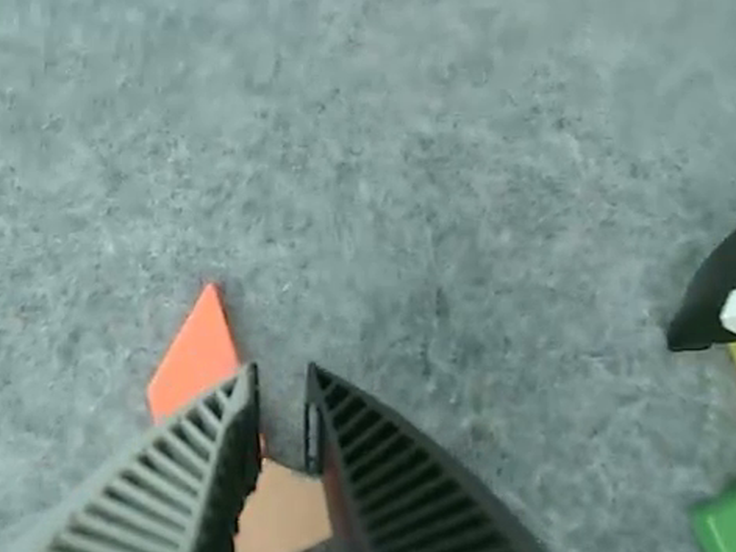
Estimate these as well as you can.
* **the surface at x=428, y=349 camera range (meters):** 0.205
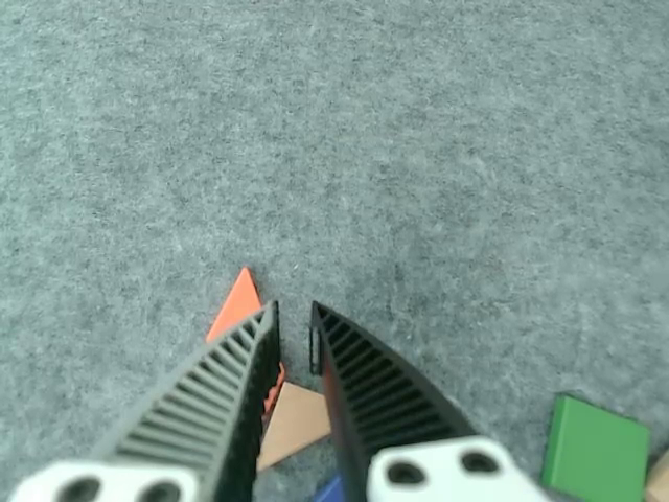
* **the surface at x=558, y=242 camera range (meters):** 0.227
